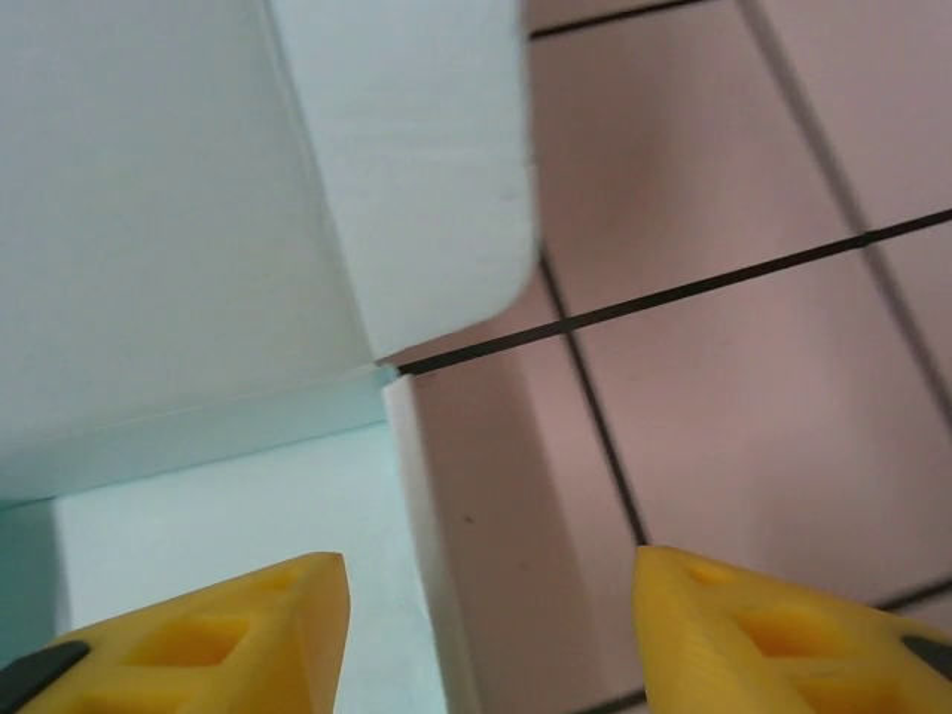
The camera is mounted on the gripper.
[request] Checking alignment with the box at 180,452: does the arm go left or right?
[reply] Left.
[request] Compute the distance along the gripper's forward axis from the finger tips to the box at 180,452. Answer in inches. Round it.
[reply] 2in.
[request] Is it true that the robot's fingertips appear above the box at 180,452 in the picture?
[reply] No.
